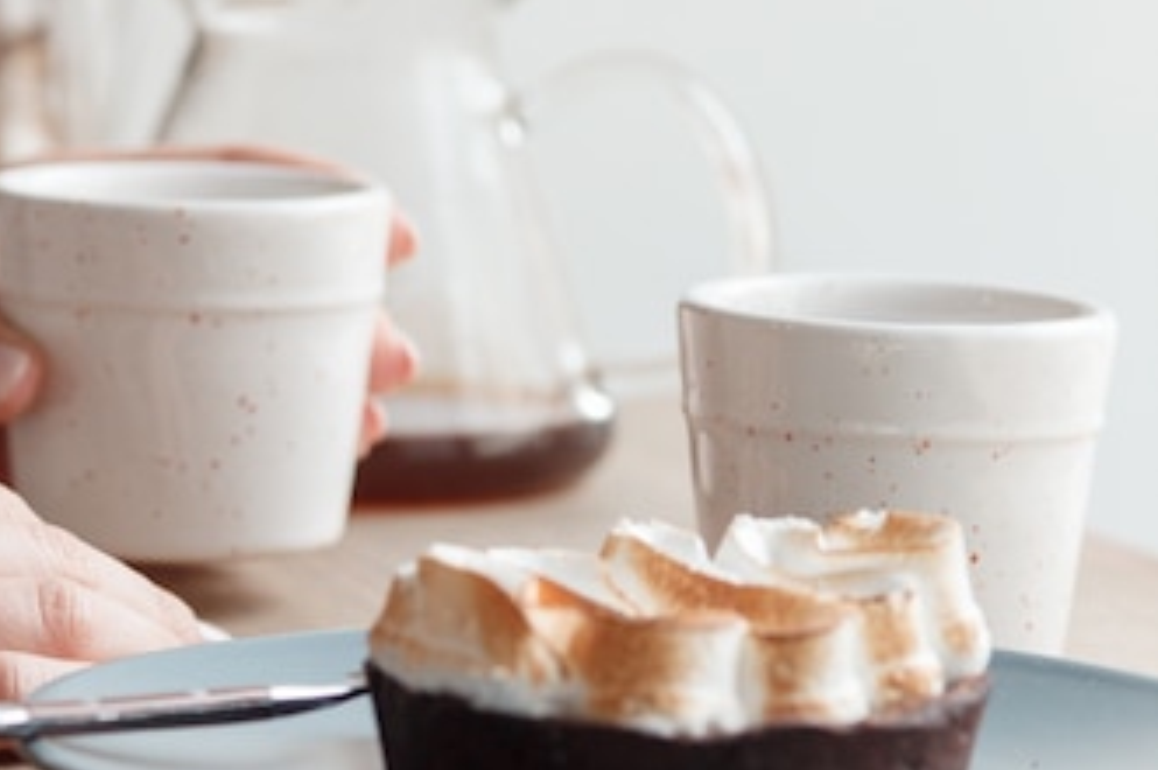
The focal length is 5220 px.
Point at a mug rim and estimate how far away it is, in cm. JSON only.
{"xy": [890, 302], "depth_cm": 109.0}
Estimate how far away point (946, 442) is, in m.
1.021
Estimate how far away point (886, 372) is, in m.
1.019
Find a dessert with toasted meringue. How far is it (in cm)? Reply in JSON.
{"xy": [690, 687], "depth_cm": 83.7}
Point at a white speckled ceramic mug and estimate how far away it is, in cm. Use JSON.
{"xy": [907, 418], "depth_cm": 102.0}
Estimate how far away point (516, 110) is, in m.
1.311
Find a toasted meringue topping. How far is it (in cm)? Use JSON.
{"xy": [697, 621], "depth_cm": 83.8}
